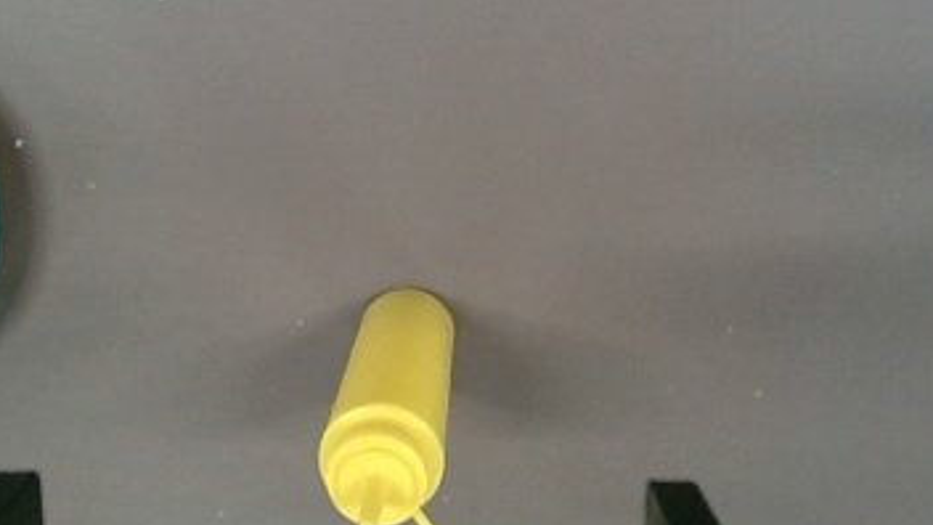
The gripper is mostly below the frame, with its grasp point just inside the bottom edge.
- Forward gap along the gripper's pointing direction between gripper tips and the yellow squeeze bottle at (380, 449) (millimetres)?
- roughly 203mm
